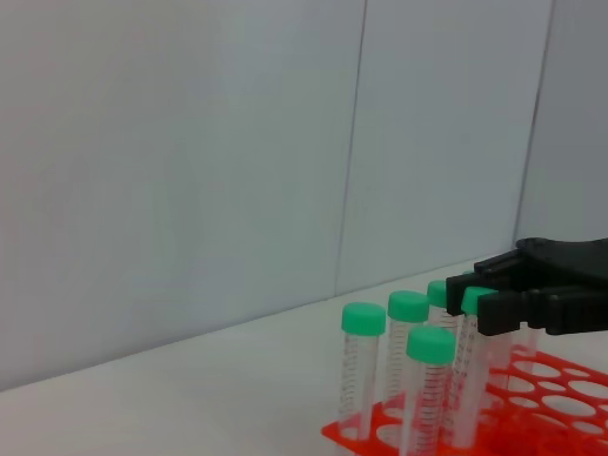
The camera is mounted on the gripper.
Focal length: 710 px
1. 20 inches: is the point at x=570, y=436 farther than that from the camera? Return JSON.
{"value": false}
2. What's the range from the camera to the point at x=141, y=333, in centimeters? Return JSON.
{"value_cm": 54.2}
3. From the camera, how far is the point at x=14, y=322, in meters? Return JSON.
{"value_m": 0.463}
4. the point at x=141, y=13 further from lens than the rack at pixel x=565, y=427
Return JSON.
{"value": true}
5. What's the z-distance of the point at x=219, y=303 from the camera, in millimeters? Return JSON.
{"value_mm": 596}
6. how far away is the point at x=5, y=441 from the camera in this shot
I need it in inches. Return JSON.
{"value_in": 16.0}
